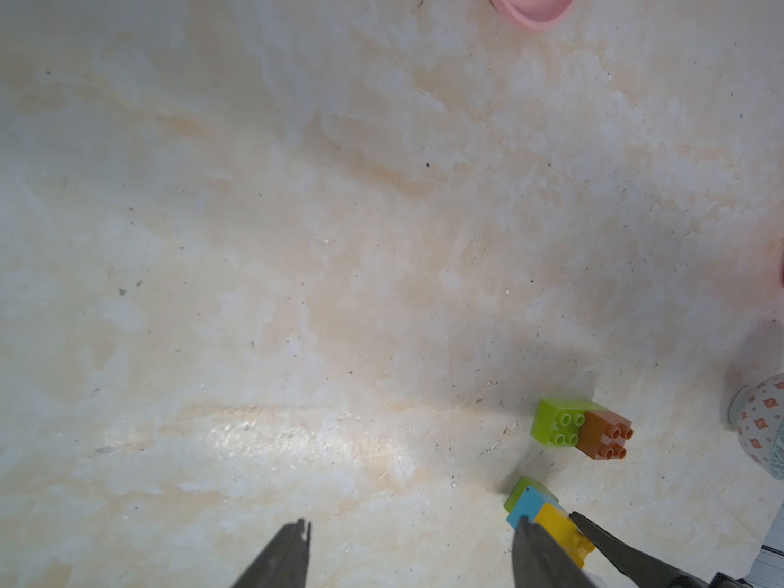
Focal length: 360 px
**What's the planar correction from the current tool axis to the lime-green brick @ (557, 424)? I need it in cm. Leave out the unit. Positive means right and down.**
[+12.2, +9.8]

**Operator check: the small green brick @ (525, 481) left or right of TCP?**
right

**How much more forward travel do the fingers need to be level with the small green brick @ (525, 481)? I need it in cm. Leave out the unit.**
15.0

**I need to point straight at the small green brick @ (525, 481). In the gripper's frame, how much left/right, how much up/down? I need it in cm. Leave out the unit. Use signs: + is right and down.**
[+10.5, +15.2]

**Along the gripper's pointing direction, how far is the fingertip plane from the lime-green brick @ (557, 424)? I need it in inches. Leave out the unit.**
6.1

